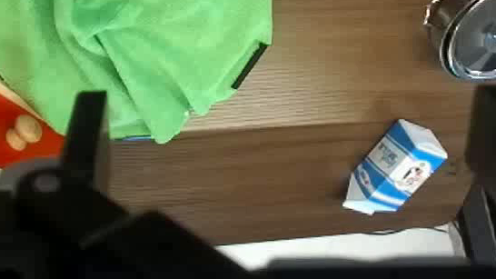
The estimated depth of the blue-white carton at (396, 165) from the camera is 65cm.
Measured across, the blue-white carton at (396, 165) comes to 6cm.
